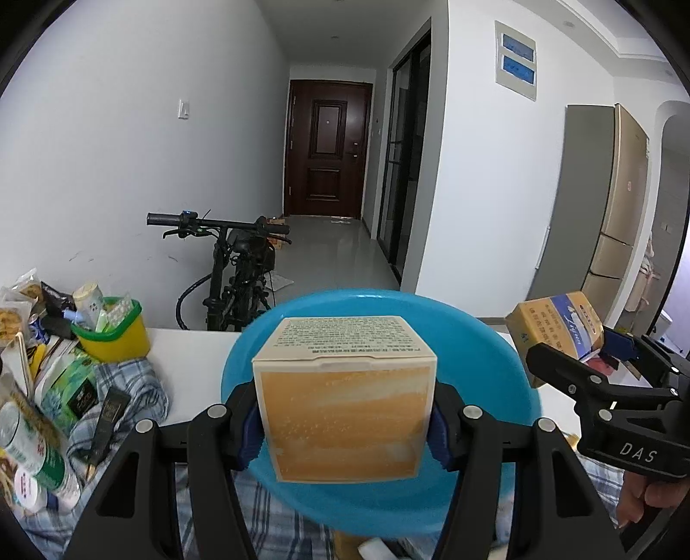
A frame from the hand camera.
Operator: How much greater is the camera distance to point (x=257, y=283) than to point (x=142, y=338)?
A. 0.79m
B. 1.12m
C. 2.23m
D. 1.58m
Robot: B. 1.12m
Operator: Estimate, in the real 3D scene, the distance from point (x=486, y=136) to point (x=403, y=154).
A. 1.10m
B. 0.30m
C. 0.16m
D. 0.57m
Robot: A. 1.10m
Operator: Tell me the distance from the viewpoint to point (x=289, y=125).
A. 5.51m
B. 9.23m
C. 1.97m
D. 3.29m
Robot: D. 3.29m
Operator: For this image, determine the depth of point (x=403, y=154).
A. 2.15m
B. 3.04m
Robot: A. 2.15m
Operator: Tell me if point (x=409, y=225) is nearer to the camera than 1.1m.
A. Yes
B. No
Robot: B. No
Operator: Could you figure out which of point (x=486, y=136) and point (x=396, y=351) is farther away?
A. point (x=486, y=136)
B. point (x=396, y=351)
Robot: A. point (x=486, y=136)
Operator: Measure the straight-line distance from point (x=142, y=338) to point (x=257, y=283).
A. 2.46m
B. 1.67m
C. 0.77m
D. 1.14m
Robot: D. 1.14m
